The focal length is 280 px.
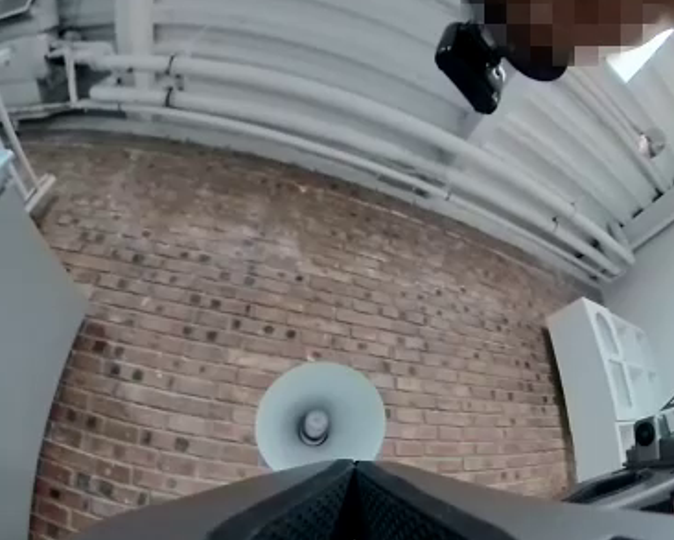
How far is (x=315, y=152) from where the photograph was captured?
138.9cm

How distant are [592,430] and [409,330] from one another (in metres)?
1.026

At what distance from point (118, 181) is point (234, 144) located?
614 mm

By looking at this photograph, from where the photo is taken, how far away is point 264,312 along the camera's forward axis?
95.6 cm

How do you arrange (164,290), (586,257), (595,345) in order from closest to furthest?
1. (164,290)
2. (595,345)
3. (586,257)

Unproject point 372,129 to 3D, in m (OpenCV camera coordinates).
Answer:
(0.177, -0.724, 1.393)

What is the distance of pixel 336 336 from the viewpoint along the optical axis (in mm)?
985

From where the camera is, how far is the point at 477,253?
62.53 inches

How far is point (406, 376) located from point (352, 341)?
244mm

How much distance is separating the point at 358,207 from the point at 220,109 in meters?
0.825

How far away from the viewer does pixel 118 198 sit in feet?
3.495

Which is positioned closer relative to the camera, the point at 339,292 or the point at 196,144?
the point at 339,292

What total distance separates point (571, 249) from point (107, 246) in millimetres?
2802

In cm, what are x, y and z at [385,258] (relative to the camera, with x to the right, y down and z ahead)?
(22.7, -5.5, 129.8)

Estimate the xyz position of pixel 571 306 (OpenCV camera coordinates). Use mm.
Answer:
(1252, 145, 1206)

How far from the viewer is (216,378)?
0.775 meters

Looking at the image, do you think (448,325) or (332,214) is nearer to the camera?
(448,325)

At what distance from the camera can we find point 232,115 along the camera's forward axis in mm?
1249

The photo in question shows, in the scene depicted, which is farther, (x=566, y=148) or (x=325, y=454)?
(x=566, y=148)

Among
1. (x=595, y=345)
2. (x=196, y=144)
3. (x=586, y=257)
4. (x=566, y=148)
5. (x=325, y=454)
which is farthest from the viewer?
(x=586, y=257)

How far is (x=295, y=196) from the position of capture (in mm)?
1368

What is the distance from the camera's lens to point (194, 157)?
4.410 feet

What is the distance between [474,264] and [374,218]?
25.00 inches
